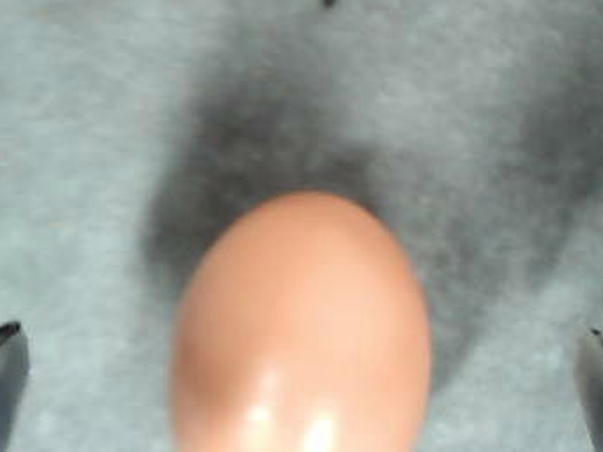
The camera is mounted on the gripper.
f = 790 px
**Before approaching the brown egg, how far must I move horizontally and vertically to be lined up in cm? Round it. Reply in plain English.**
0cm to the left and 1cm up to line up with the brown egg.

